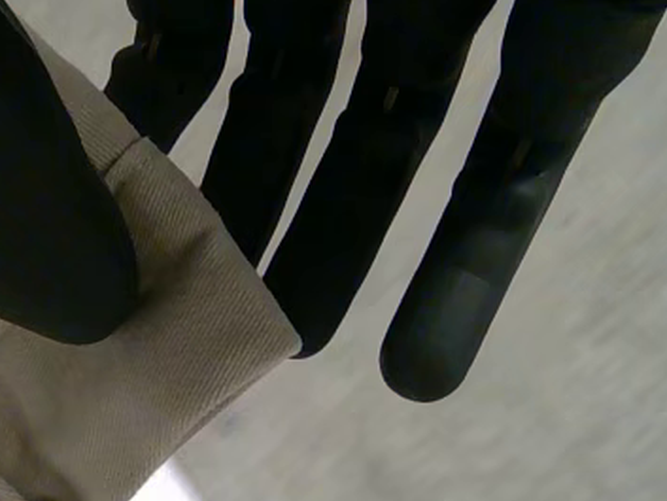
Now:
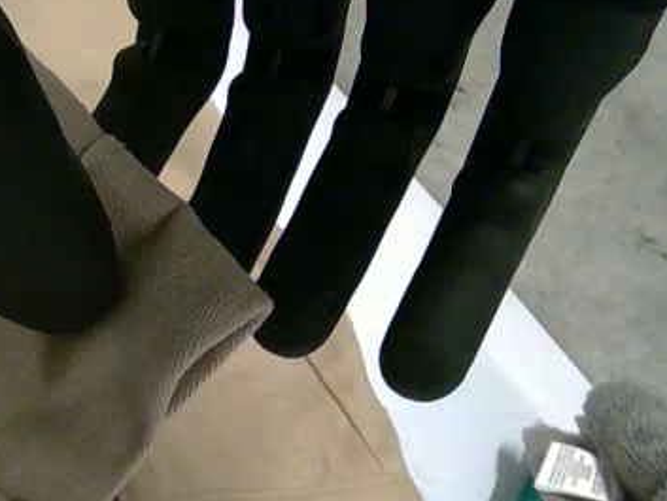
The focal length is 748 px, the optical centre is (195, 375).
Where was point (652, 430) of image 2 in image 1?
out of view
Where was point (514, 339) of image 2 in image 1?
out of view
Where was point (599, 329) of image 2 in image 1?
out of view
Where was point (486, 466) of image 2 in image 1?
out of view
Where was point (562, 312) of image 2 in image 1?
out of view
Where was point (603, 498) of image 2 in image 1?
out of view
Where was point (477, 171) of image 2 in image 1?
on the gripper
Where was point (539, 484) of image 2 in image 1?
out of view
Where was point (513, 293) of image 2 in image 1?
out of view
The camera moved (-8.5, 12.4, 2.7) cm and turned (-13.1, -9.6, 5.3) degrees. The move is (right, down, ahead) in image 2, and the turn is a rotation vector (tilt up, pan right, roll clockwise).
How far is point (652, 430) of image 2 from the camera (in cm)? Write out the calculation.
In image 1: out of view, so can't triangulate
Depth by eye ~ 34.0 cm
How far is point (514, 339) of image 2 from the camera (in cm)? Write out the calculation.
In image 1: out of view, so can't triangulate
Depth by eye ~ 59.6 cm
